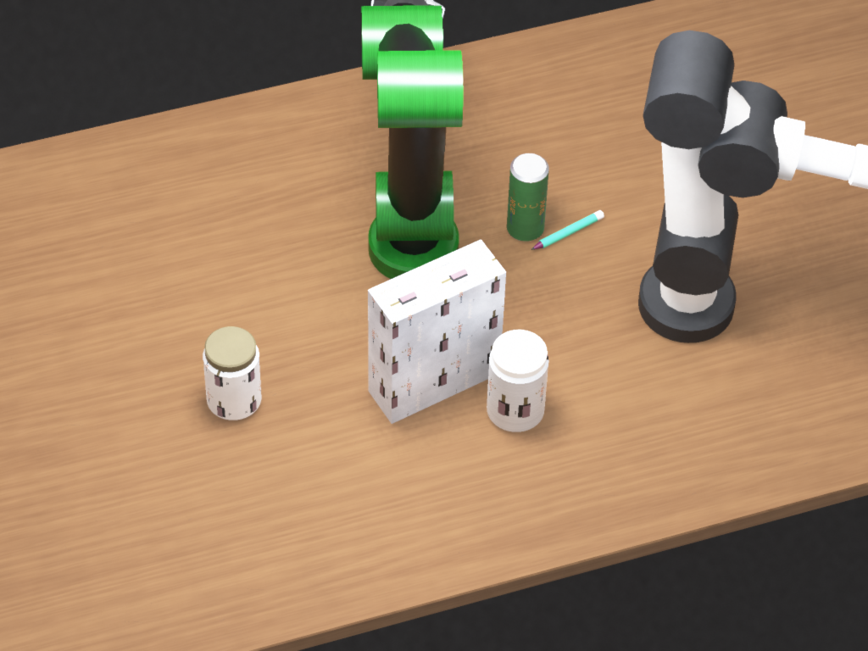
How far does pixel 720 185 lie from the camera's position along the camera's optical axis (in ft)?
10.835

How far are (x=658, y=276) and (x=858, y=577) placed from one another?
1085mm

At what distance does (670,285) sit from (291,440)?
0.544m

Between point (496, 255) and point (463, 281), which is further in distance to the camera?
point (496, 255)

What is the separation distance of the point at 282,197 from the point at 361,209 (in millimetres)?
114

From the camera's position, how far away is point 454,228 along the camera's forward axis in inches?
142.92

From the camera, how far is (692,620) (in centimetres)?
429.6

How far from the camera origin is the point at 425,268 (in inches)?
131.84

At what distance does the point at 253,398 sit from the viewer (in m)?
3.444

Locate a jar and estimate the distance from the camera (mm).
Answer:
(231, 373), 3383 mm

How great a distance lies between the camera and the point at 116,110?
4.967 m

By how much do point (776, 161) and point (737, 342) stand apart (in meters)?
0.381

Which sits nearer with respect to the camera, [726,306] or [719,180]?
[719,180]

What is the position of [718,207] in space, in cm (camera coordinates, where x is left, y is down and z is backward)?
(-37.0, -15.4, -339.6)

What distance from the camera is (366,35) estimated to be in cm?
336.6

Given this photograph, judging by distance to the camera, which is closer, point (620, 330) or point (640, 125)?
point (620, 330)

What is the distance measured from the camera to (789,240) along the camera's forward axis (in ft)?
12.052

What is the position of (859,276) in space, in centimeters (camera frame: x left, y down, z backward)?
(-59.1, -6.8, -363.5)
